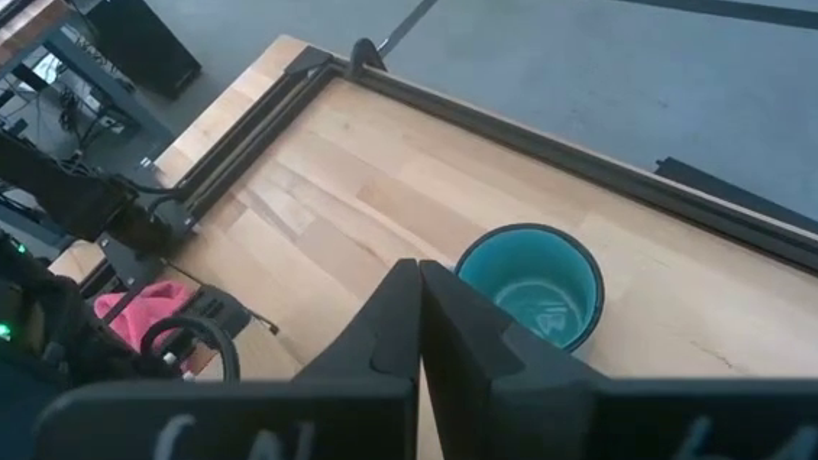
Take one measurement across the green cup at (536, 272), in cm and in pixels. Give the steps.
Actual span ~ 10.6 cm
Endpoints: (485, 234), (599, 319)
Apparent span = sqrt((599 - 485)**2 + (319 - 234)**2) = 142 px
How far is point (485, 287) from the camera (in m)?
0.424
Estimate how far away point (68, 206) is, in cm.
53.4
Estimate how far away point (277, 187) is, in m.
0.656
